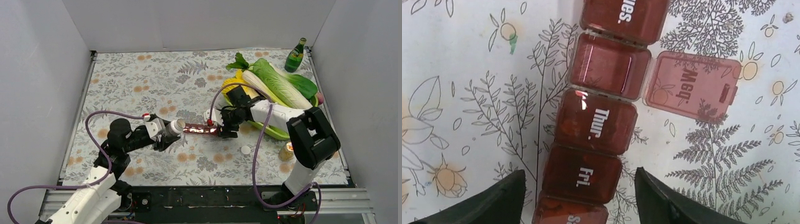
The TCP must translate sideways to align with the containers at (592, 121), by 6 millimeters to the right.
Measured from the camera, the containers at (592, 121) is 134 millimeters away.
